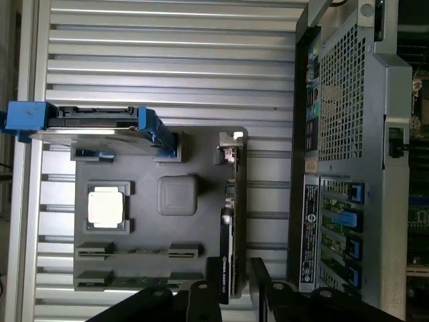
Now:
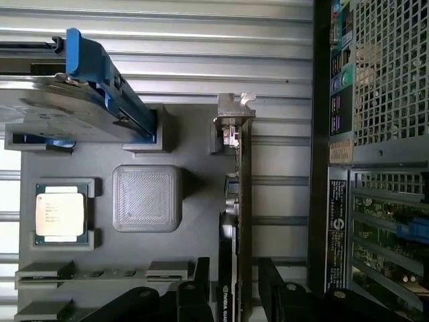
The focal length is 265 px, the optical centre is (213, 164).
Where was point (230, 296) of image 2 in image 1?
[227, 263]
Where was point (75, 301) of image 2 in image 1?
[114, 272]
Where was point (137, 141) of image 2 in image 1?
[161, 154]
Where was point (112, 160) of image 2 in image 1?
[143, 168]
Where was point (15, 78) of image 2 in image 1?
[105, 129]
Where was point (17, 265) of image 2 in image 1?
[72, 244]
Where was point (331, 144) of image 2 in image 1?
[306, 158]
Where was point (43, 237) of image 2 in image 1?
[93, 223]
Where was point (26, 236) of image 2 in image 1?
[80, 223]
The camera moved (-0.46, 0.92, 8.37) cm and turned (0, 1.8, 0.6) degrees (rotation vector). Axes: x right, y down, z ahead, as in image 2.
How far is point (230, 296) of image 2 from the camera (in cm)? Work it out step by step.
In image 1: (227, 263)
Lens distortion: small
Without the rotation = (227, 263) rotated by (0, -1.8, -0.6) degrees = (220, 263)
Disparity in y = 263 - 296 = -33 px
Pixels from centre = 263 - 164 = 99 px
Depth = (focal length * move down - pixels from centre * move ahead) / disparity = (265 * 0.92 - 99 * 8.37) / (-33) = (243.8 - 828.63) / (-33) = -584.83 / (-33) = 17.7 cm
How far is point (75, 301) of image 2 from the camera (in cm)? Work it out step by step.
In image 1: (114, 272)
Lens distortion: small
Without the rotation = (114, 272) rotated by (0, -1.8, -0.6) degrees = (106, 274)
Disparity in x = 106 - 75 = 31 px
Pixels from centre = 106 - 213 = -107 px
Depth = (focal length * move right - pixels from centre * move ahead) / disparity = (265 * (-0.46) - (-107) * 8.37) / 31 = (-121.9 - (-895.59)) / 31 = 773.69 / 31 = 25.0 cm
